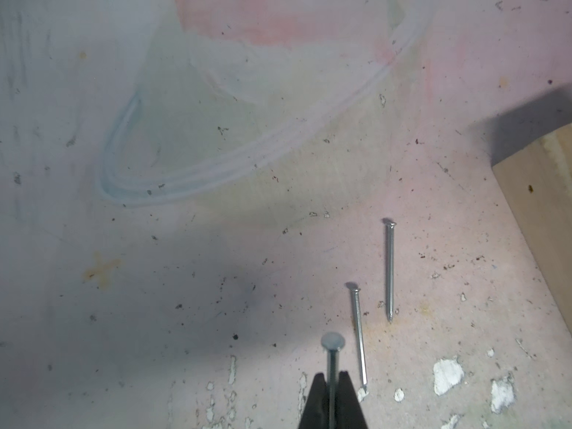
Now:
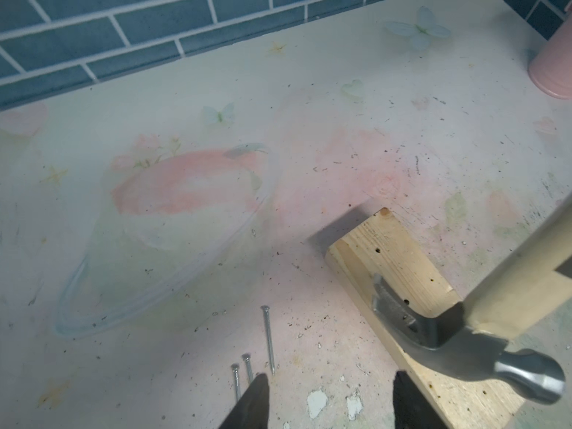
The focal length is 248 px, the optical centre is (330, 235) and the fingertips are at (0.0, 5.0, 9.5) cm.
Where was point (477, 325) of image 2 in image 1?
out of view
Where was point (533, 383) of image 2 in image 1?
out of view
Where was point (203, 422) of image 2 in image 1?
[286, 357]
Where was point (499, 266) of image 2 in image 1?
out of view
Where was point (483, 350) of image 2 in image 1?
out of view
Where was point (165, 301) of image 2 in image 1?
[245, 179]
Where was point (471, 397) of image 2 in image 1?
out of view
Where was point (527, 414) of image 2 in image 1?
out of view
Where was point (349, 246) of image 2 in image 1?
out of view
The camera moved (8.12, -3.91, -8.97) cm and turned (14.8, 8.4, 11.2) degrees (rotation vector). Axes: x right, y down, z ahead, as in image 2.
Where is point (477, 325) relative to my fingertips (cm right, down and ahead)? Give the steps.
Match in image 1: out of view, so can't triangulate
Estimated depth ≈ 13.3 cm
Right of the camera ≈ 7.9 cm
Down from the camera ≈ 4.5 cm
From the fingertips = (right, down, depth) - fingertips = (7.9, 4.5, 13.3) - (0.0, 5.0, 9.5) = (7.9, -0.5, 3.8) cm
Between the fingers? no
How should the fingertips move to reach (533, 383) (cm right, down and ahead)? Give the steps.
Match in image 1: out of view, so can't triangulate
Estimated depth ≈ 14.2 cm
Right of the camera ≈ 11.7 cm
Down from the camera ≈ 7.9 cm
From the fingertips = (right, down, depth) - fingertips = (11.7, 7.9, 14.2) - (0.0, 5.0, 9.5) = (11.7, 2.9, 4.7) cm
Between the fingers? no
